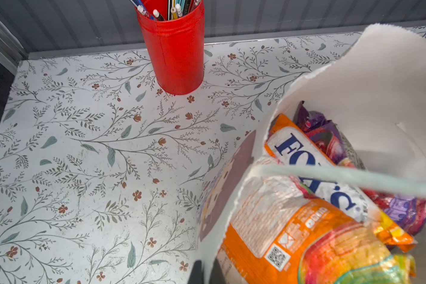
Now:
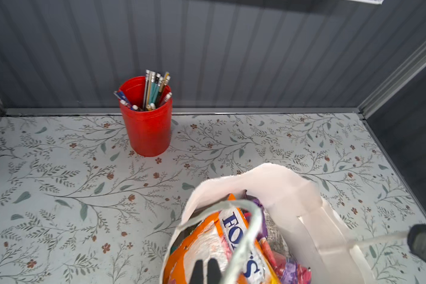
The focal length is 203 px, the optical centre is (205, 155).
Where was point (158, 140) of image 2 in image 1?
[189, 71]
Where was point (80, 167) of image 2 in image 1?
[104, 110]
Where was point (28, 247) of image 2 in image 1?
[58, 192]
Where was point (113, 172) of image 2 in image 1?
[140, 114]
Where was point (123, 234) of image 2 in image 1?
[155, 181]
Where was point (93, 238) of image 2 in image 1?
[123, 185]
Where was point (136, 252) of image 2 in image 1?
[170, 200]
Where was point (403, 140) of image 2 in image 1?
out of view
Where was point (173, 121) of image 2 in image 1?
[206, 50]
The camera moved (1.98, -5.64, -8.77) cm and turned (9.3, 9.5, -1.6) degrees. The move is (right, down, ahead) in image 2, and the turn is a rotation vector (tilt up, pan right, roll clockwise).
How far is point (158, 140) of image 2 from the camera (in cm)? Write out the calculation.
In image 1: (189, 71)
Lens distortion: small, but non-square pixels can throw off triangulation
Depth ≈ 48.3 cm
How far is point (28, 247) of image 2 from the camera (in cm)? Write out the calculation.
In image 1: (58, 192)
Lens distortion: small, but non-square pixels can throw off triangulation
Depth ≈ 38.6 cm
